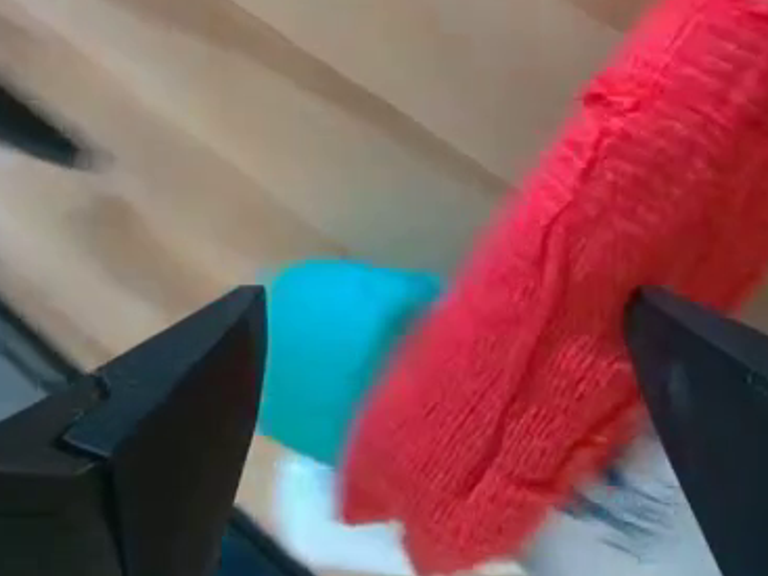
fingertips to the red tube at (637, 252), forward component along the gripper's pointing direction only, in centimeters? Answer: 0.8 centimeters from the fingertips.
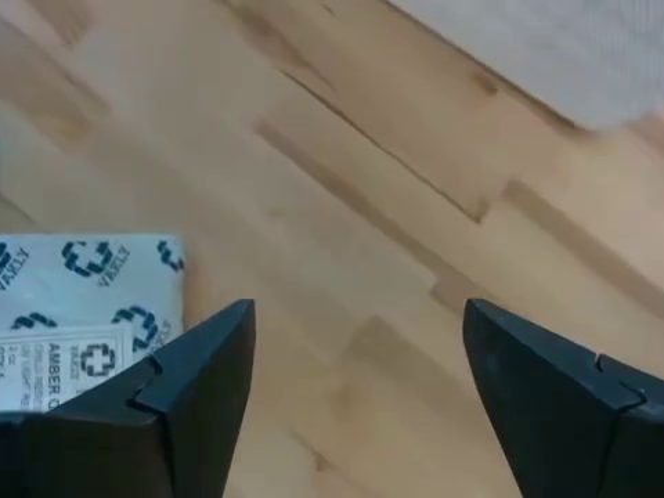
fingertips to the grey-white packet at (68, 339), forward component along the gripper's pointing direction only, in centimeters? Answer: 10.6 centimeters from the fingertips.
